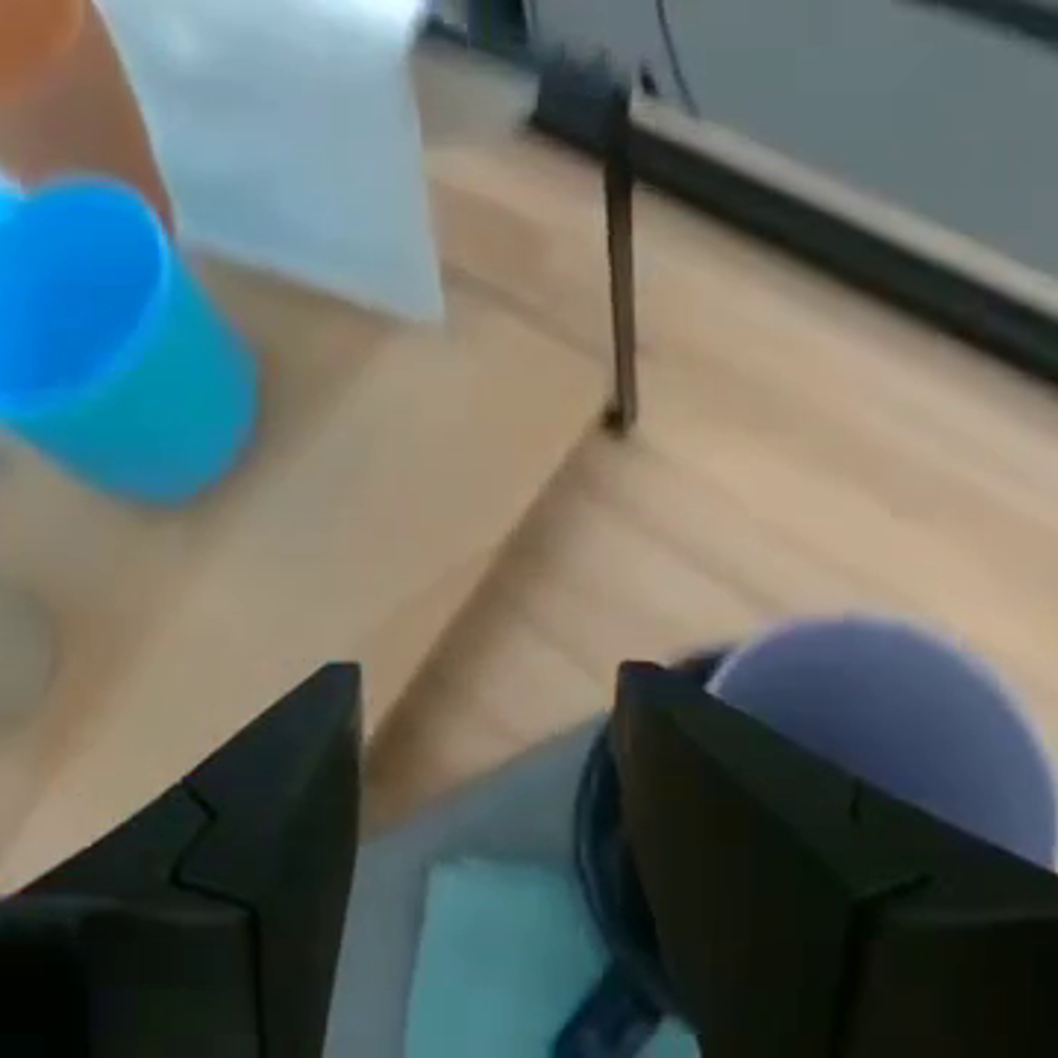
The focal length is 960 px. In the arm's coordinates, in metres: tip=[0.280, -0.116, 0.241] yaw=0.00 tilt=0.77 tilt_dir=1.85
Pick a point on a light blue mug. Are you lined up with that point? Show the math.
Light blue mug: pixel (51, 339)
Going straight down, the gripper lands at: (626, 842)
Offset right in the image ≈ -0.185 m
Offset up in the image ≈ 0.168 m
Image right, in the arm's axes = (cos(yaw), sin(yaw)) = (cos(0.00), sin(0.00)) = (1.000, 0.000)
Image up, in the arm's axes = (-sin(yaw), cos(yaw)) = (0.000, 1.000)
Move = offset right × image right + offset up × image up = -0.185 × (1.000, 0.000) + 0.168 × (0.000, 1.000) = (-0.185, 0.168) m
Target = tip + move = (0.280, -0.116) + (-0.185, 0.168) = (0.095, 0.052) m
Length of the move = √((-0.185)² + 0.168²) = 0.250 m
Lined up (within 0.02 m)? 0.250 ≥ 0.02, so no
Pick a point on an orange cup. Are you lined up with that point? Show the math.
Orange cup: pixel (45, 83)
Going straight down, the gripper lands at: (626, 842)
Offset right in the image ≈ -0.191 m
Offset up in the image ≈ 0.270 m
Image right, in the arm's axes = (cos(yaw), sin(yaw)) = (cos(0.00), sin(0.00)) = (1.000, 0.000)
Image up, in the arm's axes = (-sin(yaw), cos(yaw)) = (0.000, 1.000)
Move = offset right × image right + offset up × image up = -0.191 × (1.000, 0.000) + 0.270 × (0.000, 1.000) = (-0.191, 0.270) m
Target = tip + move = (0.280, -0.116) + (-0.191, 0.270) = (0.089, 0.154) m
Length of the move = √((-0.191)² + 0.270²) = 0.331 m
Lined up (within 0.02 m)? 0.331 ≥ 0.02, so no
